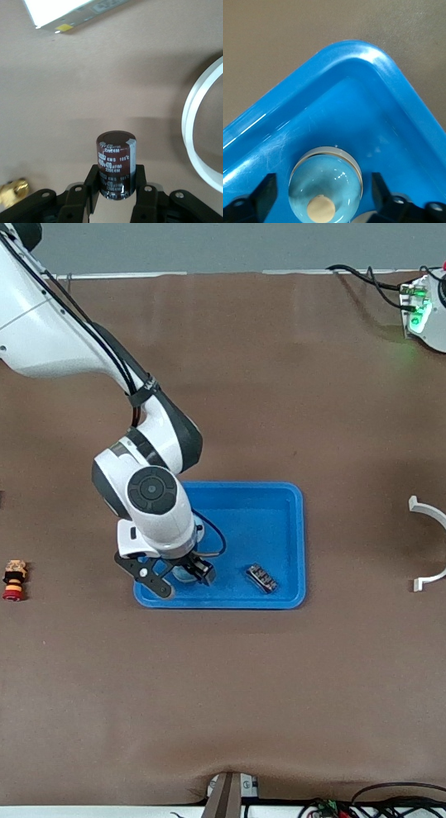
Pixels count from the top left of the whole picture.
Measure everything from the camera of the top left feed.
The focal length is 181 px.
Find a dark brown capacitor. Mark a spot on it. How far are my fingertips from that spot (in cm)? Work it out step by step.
Where the fingertips would meet: pixel (117, 181), depth ≈ 16.4 cm
Dark brown capacitor: pixel (116, 160), depth ≈ 12.6 cm
Ahead = object depth − fingertip depth = 12.6 − 16.4 = -3.8 cm
Right of the fingertips ≈ 0.2 cm
Down from the fingertips ≈ -2.9 cm
Distance = √(ahead² + right² + down²) = √((-3.8)² + 0.2² + (-2.9)²) = 4.8 cm
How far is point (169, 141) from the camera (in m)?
0.204
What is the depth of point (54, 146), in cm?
22.4
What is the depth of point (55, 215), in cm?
10.5
